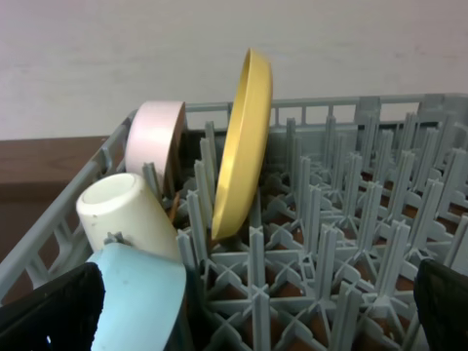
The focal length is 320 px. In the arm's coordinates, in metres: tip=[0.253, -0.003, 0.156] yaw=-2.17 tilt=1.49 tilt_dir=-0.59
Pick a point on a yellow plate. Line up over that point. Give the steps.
Yellow plate: pixel (248, 128)
Where the gripper would land: below the image
Offset right in the image ≈ -0.004 m
Offset up in the image ≈ 0.145 m
Image right, in the arm's axes = (cos(yaw), sin(yaw)) = (cos(-2.17), sin(-2.17)) = (-0.564, -0.826)
Image up, in the arm's axes = (-sin(yaw), cos(yaw)) = (0.826, -0.564)
Move = offset right * image right + offset up * image up = -0.004 * (-0.564, -0.826) + 0.145 * (0.826, -0.564) = (0.122, -0.078) m
Target = tip + move = (0.253, -0.003) + (0.122, -0.078) = (0.375, -0.081) m
Distance to move = sqrt(0.122^2 + (-0.078)^2) = 0.145 m
Lined up before moving (within 0.02 m)? 0.145 >= 0.02, so no
